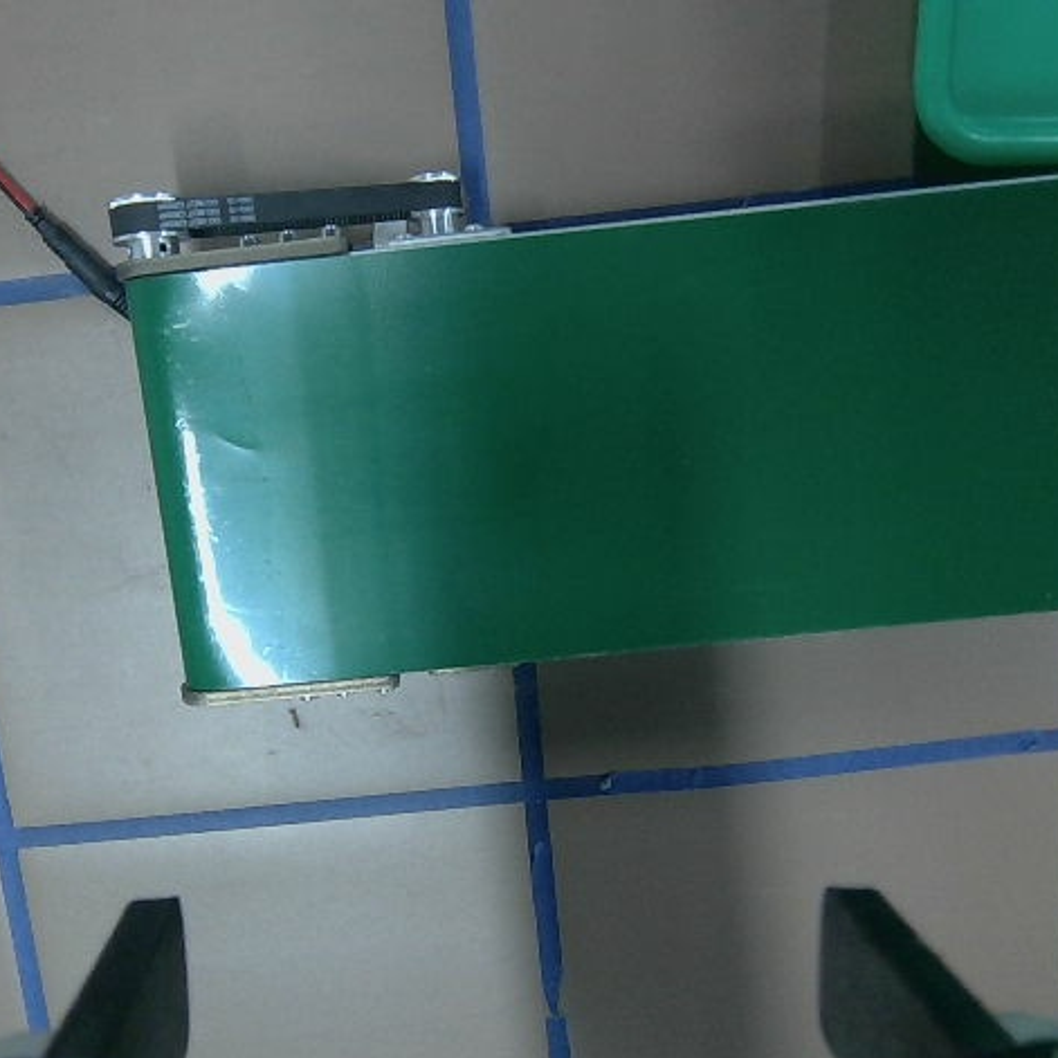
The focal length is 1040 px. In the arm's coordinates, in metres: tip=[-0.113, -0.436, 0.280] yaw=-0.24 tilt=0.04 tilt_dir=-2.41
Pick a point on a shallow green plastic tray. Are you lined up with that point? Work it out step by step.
Shallow green plastic tray: pixel (1018, 77)
Going straight down, the gripper lands at: (464, 617)
Gap right in the image ~ 0.220 m
Gap up in the image ~ 0.196 m
Image right, in the arm's axes = (cos(yaw), sin(yaw)) = (cos(-0.24), sin(-0.24)) = (0.971, -0.238)
Image up, in the arm's axes = (-sin(yaw), cos(yaw)) = (0.238, 0.971)
Move = gap right * image right + gap up * image up = 0.220 * (0.971, -0.238) + 0.196 * (0.238, 0.971) = (0.260, 0.138) m
Goal = tip + move = (-0.113, -0.436) + (0.260, 0.138) = (0.147, -0.298) m
Distance to move = sqrt(0.260**2 + 0.138**2) = 0.294 m
Lined up (within 0.02 m)? 0.294 >= 0.02, so no
